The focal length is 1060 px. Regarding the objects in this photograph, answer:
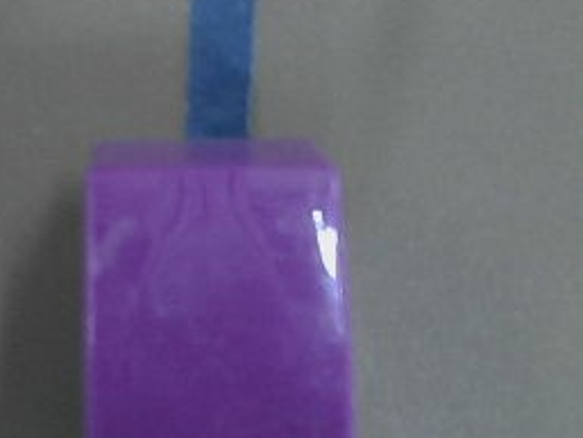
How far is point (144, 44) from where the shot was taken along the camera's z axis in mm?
155

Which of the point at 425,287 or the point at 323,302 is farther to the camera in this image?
the point at 425,287

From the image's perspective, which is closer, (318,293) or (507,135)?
(318,293)

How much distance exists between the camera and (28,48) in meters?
0.152

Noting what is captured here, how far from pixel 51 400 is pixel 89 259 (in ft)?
0.156

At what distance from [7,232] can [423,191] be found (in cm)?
6.4

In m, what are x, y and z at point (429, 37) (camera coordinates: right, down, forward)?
(0.021, -0.028, 0.163)

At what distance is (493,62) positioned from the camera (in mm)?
165

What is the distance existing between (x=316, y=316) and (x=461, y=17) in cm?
5.9

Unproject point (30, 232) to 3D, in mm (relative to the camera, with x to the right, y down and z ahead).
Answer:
(-39, 2, 158)

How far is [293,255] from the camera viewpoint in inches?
5.03

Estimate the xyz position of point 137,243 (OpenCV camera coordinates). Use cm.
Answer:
(-1.8, 0.3, 12.5)

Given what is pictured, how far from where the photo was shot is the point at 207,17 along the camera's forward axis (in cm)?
15.6

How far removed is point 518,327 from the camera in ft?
0.576

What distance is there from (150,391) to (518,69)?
7.8cm

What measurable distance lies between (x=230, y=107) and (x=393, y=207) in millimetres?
30

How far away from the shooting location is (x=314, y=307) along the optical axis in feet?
0.422

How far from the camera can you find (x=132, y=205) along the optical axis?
0.125m

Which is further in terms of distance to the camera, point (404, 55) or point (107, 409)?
point (404, 55)

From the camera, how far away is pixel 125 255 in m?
0.125

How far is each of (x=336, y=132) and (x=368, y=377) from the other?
0.039 m
